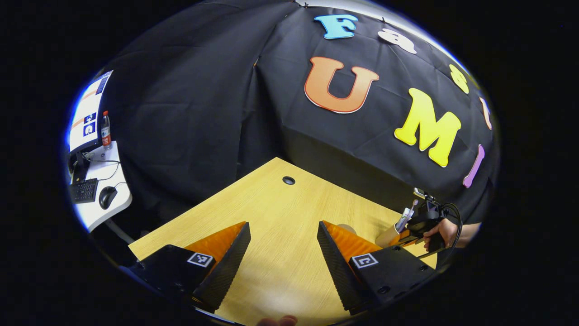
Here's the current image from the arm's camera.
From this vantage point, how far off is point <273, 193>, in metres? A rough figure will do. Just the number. 0.44
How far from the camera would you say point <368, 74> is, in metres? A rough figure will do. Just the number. 0.41
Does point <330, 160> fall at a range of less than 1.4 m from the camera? Yes
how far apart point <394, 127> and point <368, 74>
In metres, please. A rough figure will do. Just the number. 0.27
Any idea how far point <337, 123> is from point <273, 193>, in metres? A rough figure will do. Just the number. 0.38
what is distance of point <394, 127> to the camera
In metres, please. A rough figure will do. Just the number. 0.43
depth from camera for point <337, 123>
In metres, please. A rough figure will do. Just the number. 0.52
